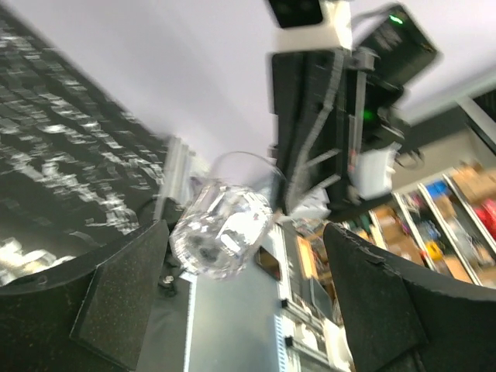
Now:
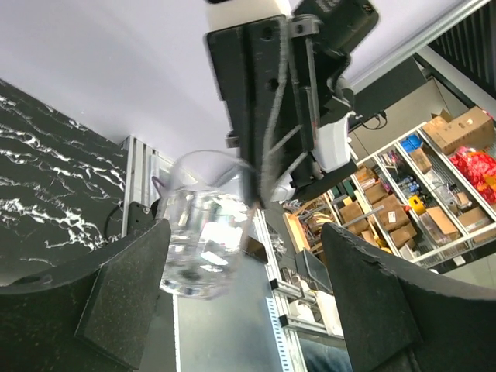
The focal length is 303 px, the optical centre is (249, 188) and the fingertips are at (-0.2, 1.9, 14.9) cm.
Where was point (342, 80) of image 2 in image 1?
[397, 112]
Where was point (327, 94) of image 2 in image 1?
[376, 123]
